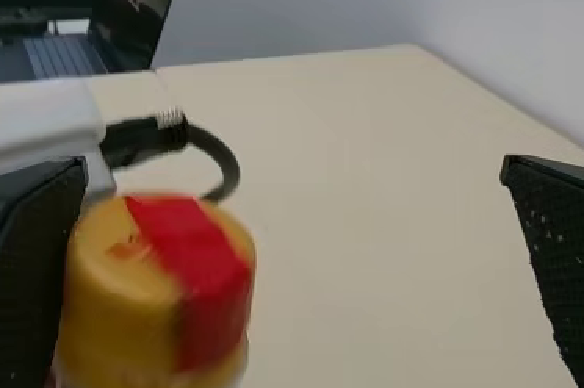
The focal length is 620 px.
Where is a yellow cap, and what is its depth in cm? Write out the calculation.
Pixel: (160, 266)
Edge pixels: (64, 294), (248, 315)
Size in pixels = sqrt((248 - 64)^2 + (315 - 294)^2) = 185 px
Real size ≈ 2.6 cm
Depth = focal length * real size / size in pixels = 620 * 2.6 / 185 = 8.7 cm
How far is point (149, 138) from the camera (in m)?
0.15
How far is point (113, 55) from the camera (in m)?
0.91
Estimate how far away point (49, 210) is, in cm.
8.6
